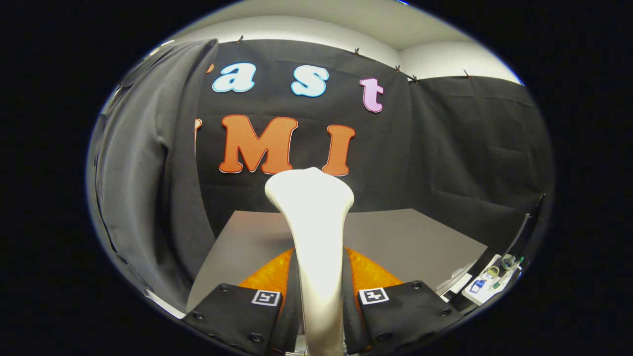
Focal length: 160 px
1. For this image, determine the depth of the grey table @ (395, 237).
The grey table @ (395, 237) sits 30.0 cm from the camera.
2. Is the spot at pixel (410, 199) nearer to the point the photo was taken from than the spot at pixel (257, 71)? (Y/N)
N
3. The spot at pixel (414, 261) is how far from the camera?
Along the camera's viewing axis, the spot at pixel (414, 261) is 20.8 cm out.
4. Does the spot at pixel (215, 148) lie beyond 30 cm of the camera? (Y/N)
Y
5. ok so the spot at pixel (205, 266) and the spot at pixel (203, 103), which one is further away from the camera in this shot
Comparing how far the spot at pixel (205, 266) and the spot at pixel (203, 103) are from the camera, the farther is the spot at pixel (203, 103).
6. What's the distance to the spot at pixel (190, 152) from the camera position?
The distance between the lens and the spot at pixel (190, 152) is 16.6 cm.
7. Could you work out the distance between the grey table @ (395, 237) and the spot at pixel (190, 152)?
In the real scene, the grey table @ (395, 237) and the spot at pixel (190, 152) are separated by 40.6 cm, point to point.
